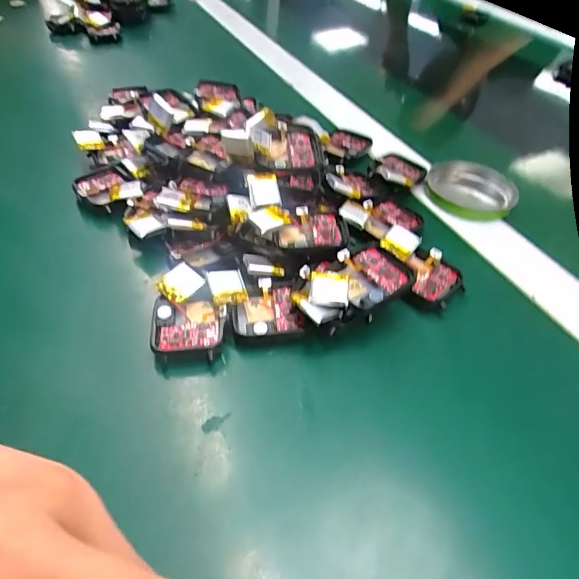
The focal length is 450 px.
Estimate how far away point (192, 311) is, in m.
0.233
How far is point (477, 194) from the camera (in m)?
0.336
